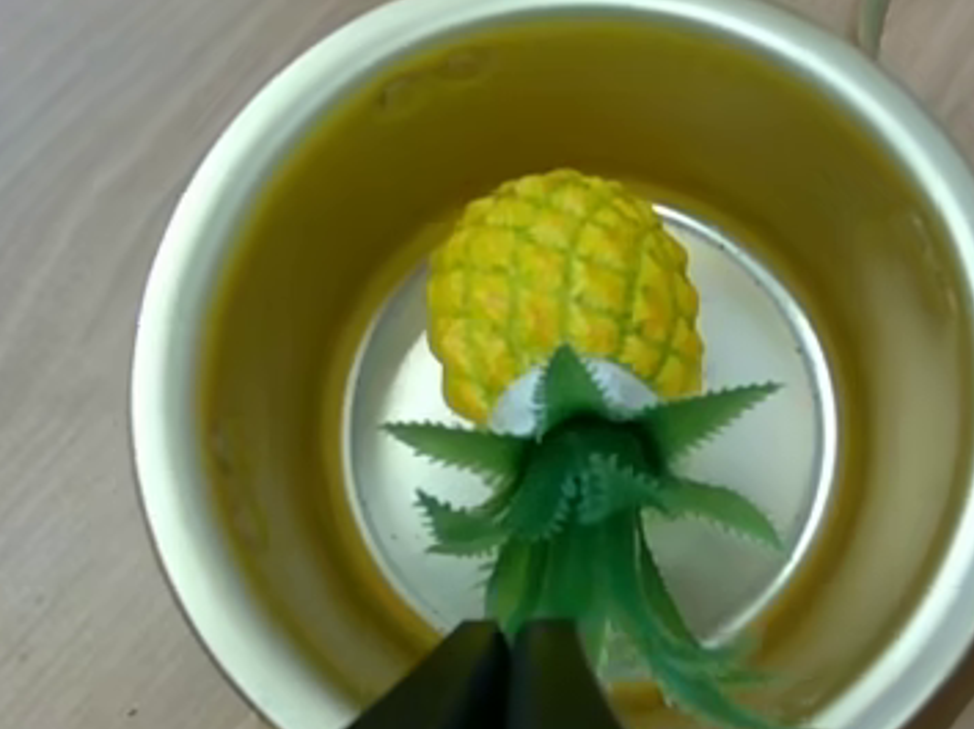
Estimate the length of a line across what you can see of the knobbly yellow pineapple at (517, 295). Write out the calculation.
True size: about 5.5 cm
Edge pixels: (426, 307), (688, 274)
Size in the image = sqrt((688 - 426)^2 + (307 - 274)^2) = 264 px
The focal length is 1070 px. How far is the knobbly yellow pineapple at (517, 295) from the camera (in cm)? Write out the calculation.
Depth = focal length * true size / size in the image = 1070 * 5.5 / 264 = 22.3 cm
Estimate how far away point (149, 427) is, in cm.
18.6
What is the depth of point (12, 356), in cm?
25.9
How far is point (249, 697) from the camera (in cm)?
17.6
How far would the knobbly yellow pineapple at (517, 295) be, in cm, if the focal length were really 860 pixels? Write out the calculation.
Depth = focal length * true size / size in the image = 860 * 5.5 / 264 = 17.9 cm
